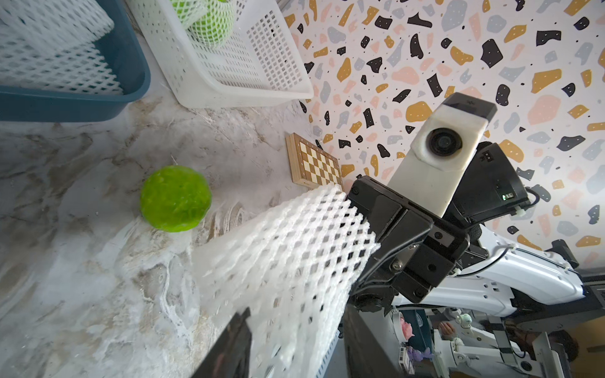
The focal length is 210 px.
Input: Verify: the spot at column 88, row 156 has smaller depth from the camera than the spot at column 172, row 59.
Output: Yes
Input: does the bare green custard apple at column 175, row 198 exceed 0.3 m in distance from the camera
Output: No
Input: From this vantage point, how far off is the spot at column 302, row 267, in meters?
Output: ~0.104 m
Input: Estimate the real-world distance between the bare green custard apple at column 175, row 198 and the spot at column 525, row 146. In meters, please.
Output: ~0.762 m
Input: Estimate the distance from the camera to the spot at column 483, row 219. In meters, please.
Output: ~0.211 m
